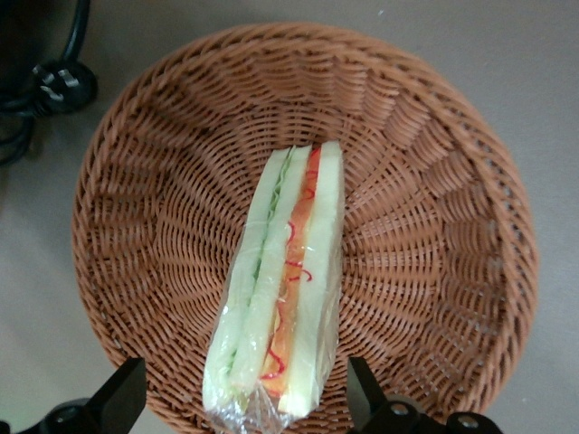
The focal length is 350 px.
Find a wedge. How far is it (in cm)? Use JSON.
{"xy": [245, 399], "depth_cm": 14.6}
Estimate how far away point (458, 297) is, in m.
0.226
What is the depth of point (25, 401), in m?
0.361
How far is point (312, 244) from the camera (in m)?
0.177
